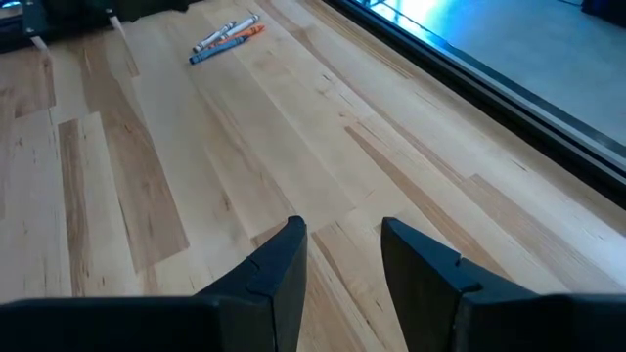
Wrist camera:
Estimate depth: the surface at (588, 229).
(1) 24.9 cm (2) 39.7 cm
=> 1
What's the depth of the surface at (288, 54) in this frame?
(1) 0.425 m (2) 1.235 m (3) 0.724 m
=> 1
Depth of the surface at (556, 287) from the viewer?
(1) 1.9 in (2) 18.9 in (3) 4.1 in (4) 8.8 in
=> 4
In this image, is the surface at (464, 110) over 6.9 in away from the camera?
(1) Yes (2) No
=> 1
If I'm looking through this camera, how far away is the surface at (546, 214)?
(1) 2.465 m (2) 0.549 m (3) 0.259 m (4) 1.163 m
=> 3
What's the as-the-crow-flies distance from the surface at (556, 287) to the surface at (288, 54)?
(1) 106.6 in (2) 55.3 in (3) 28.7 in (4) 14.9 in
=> 4
